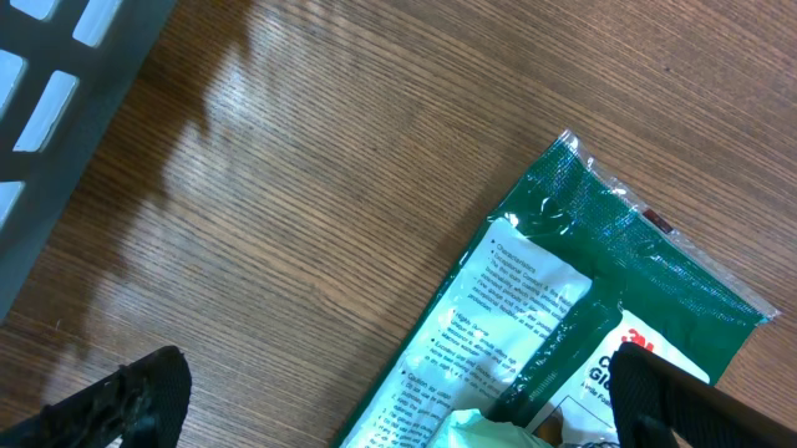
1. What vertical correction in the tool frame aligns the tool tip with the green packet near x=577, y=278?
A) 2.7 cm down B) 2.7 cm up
A) 2.7 cm down
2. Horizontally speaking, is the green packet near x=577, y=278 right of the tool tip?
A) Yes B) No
A) Yes
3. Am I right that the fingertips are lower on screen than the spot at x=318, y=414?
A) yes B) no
B) no
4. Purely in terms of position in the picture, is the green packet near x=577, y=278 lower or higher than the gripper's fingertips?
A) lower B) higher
B) higher
